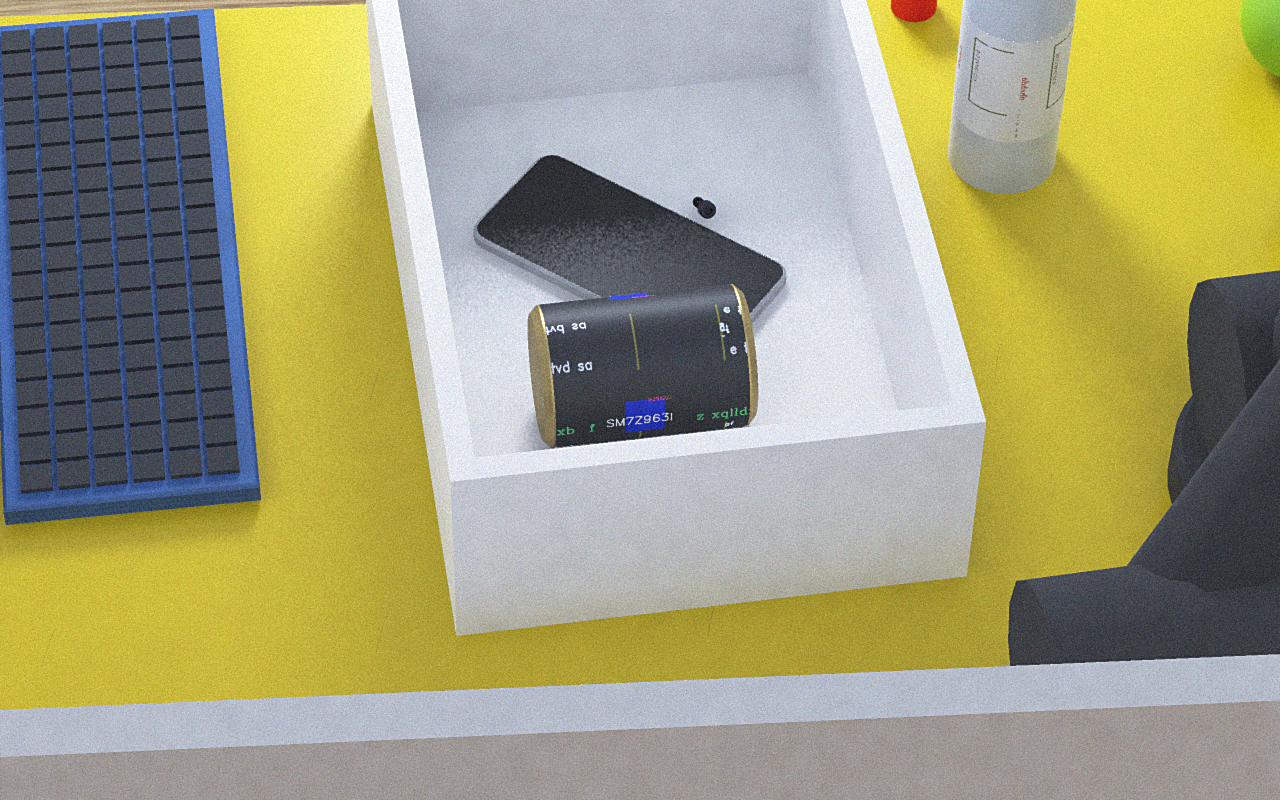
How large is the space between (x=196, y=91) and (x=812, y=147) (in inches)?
13.56

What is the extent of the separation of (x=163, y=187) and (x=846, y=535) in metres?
0.447

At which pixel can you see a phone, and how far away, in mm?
(615, 239), 2085 mm

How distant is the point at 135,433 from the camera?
1.982m

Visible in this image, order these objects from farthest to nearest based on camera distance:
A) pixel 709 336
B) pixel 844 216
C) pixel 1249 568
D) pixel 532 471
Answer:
pixel 844 216 > pixel 709 336 > pixel 532 471 > pixel 1249 568

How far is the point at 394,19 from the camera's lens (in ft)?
6.687

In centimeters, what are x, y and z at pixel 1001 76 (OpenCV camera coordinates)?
(19.3, -17.3, 206.1)

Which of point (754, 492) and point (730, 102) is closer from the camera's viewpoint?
point (754, 492)

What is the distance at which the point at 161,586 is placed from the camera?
1939 millimetres

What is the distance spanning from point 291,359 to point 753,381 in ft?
0.837

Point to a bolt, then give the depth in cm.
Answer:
(704, 207), 209.0 cm

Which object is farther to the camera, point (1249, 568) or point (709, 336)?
point (709, 336)

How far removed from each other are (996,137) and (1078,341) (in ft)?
0.410

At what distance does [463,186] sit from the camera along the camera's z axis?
212.1cm

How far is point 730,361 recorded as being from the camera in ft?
6.414

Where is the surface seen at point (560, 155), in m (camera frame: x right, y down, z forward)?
(-0.044, -0.136, 2.138)

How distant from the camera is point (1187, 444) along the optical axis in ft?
6.442

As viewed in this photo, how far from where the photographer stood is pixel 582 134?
2.149 meters

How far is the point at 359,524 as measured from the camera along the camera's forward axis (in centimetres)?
196.7
